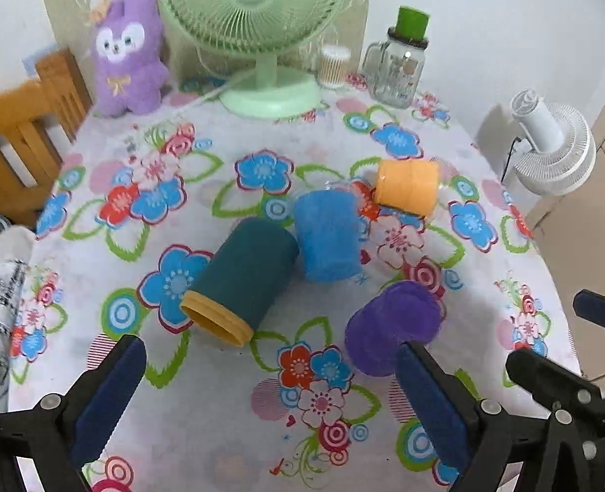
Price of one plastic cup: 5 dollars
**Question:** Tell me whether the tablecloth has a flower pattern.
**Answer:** Yes, the tablecloth is covered in flowers.

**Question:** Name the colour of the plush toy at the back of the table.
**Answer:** Purple

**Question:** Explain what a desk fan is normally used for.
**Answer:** It is used to blow air around and keep people cool.

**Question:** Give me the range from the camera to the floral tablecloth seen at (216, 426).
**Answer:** It's 219 mm away.

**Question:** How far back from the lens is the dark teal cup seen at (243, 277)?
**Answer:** Roughly 240 mm.

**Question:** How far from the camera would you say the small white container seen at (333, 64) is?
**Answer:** Depth: 471 mm.

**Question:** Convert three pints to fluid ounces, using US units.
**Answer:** Three US pints equal 48 US fluid ounces.

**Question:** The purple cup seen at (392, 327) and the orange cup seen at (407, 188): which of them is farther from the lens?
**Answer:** The orange cup is deeper.

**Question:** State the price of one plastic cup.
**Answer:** 5 dollars

